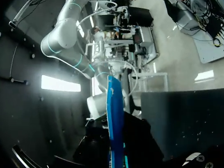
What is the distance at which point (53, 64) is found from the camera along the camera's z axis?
7.968ft

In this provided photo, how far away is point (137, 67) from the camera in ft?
9.913

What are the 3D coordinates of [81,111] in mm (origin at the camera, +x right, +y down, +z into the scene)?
(-1801, 1621, 4696)

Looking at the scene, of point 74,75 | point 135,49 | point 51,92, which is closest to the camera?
point 135,49

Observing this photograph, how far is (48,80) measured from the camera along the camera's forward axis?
161.9cm

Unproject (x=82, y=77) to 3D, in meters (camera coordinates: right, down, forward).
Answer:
(-1.760, -0.361, 4.847)

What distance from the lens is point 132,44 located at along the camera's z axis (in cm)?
210.6

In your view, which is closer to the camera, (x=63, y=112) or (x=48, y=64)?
(x=48, y=64)

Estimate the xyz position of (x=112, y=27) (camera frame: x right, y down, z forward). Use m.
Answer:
(-0.005, -1.383, 1.794)

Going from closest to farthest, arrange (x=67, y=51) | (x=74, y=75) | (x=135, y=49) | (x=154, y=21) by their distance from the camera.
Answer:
(x=67, y=51) < (x=154, y=21) < (x=135, y=49) < (x=74, y=75)

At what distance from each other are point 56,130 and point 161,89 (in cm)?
357.0

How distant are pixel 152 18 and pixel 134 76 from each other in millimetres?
1411

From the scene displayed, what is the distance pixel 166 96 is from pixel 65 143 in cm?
415.2

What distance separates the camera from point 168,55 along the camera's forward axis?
3.820ft

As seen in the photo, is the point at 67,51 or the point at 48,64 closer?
the point at 67,51

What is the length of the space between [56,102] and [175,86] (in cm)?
354.6

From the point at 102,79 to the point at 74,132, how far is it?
443.3 cm

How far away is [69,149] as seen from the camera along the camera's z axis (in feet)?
8.546

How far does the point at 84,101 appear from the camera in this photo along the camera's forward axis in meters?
5.240

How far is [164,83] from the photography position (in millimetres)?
1349

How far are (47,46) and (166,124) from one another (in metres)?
0.611

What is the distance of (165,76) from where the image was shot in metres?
1.310

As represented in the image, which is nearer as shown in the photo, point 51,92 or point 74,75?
point 51,92
